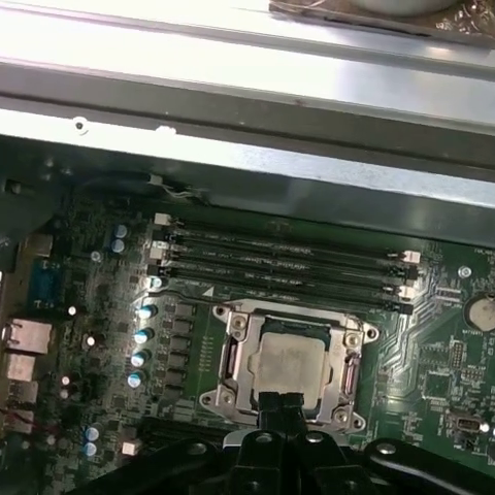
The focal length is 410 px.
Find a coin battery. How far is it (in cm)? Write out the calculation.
Pixel: (485, 311)
Endpoints: (484, 296), (484, 332)
Span in pixels = 332 - 296 = 36 px
Real span: about 2.2 cm
Depth = focal length * real span / span in pixels = 410 * 2.2 / 36 = 25.1 cm
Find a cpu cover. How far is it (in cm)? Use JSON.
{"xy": [233, 355], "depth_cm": 24.8}
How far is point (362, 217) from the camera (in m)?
0.217
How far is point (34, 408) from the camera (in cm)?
23.9
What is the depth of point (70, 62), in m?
0.283
